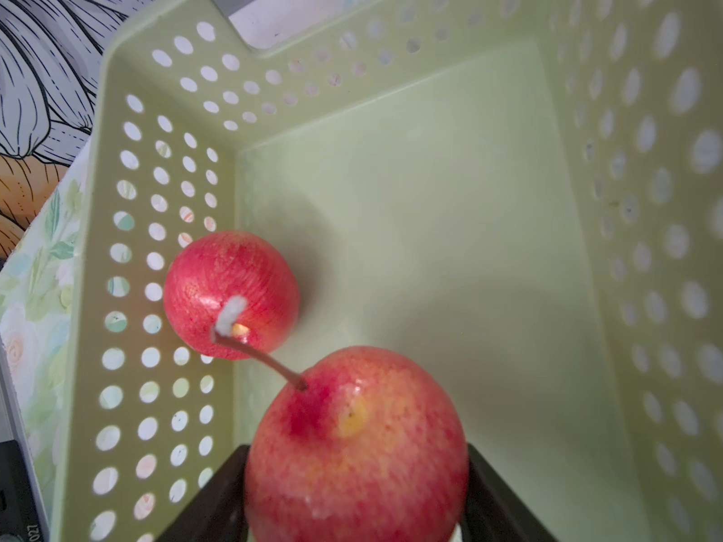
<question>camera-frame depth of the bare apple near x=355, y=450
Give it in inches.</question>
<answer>2.7 inches</answer>
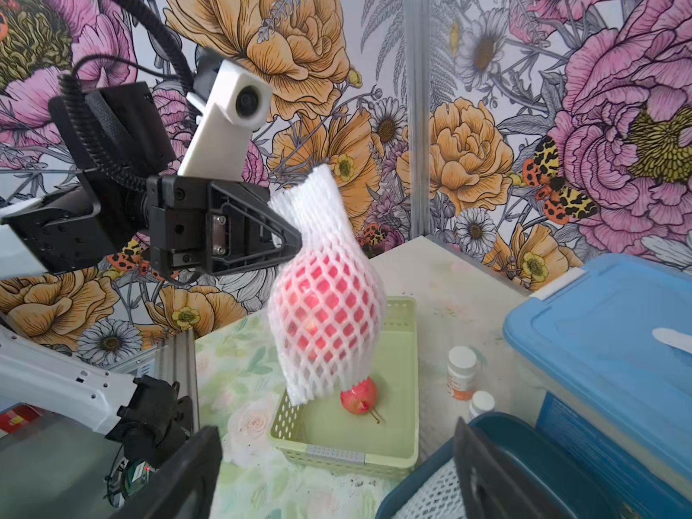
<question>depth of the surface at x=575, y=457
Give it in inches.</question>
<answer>14.2 inches</answer>
